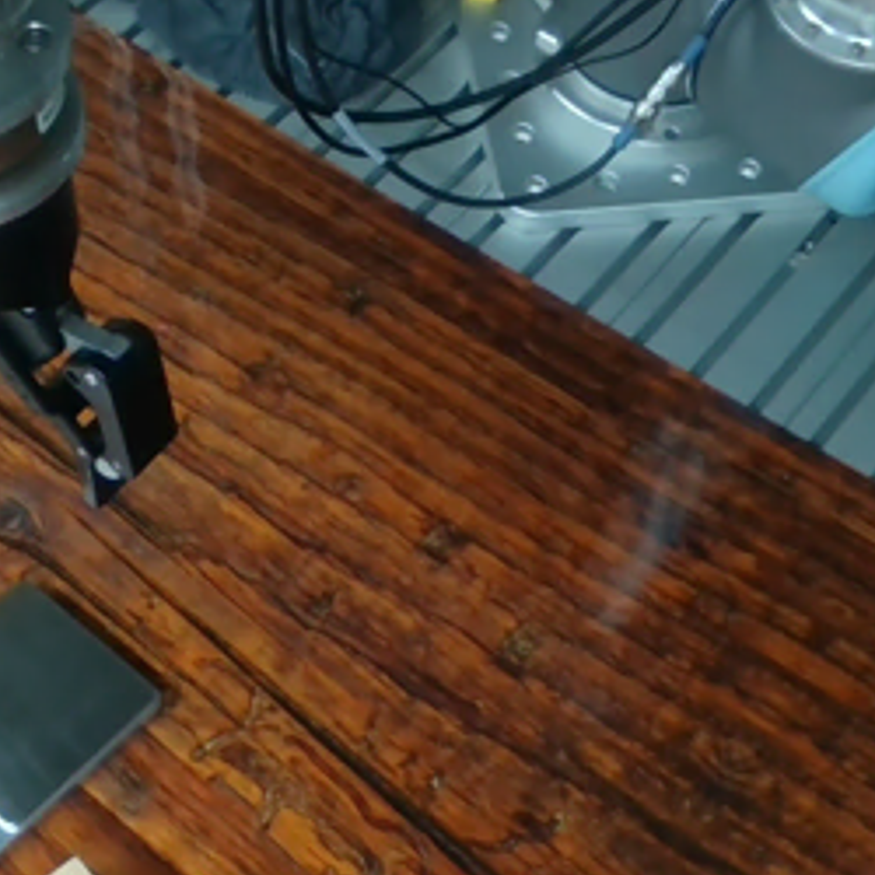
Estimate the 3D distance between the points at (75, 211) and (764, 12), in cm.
49.2
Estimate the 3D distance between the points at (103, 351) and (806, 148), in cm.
51.4
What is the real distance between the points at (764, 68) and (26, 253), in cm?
52.4
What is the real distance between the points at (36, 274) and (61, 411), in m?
0.062
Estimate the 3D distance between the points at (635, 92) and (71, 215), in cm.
55.8
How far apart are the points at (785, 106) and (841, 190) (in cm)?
5.5
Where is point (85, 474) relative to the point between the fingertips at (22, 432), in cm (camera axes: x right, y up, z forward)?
3.1, -1.9, -3.9
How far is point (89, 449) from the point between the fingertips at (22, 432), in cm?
7.2
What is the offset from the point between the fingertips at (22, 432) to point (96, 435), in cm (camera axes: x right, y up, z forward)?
3.8, -0.7, -6.1
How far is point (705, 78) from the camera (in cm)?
92.0
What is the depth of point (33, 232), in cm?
51.5
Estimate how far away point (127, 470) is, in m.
0.577
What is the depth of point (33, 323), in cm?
54.5
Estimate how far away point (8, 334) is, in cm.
56.1
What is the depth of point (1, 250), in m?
0.511
